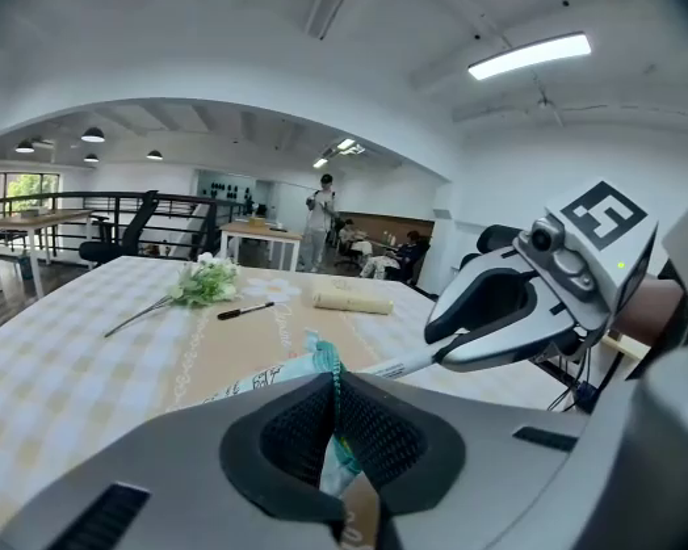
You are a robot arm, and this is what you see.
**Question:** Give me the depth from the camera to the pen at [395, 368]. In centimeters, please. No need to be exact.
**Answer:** Around 14 centimeters.

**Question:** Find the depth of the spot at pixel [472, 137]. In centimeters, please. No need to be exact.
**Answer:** 306 centimeters from the camera.

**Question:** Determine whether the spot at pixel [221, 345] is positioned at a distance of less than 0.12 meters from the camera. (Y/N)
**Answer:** N

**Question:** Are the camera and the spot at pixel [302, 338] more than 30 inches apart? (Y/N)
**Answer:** N

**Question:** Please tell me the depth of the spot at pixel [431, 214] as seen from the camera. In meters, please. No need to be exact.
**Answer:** 3.86 meters from the camera.

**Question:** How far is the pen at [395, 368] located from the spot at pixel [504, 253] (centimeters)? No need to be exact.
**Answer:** Roughly 15 centimeters.

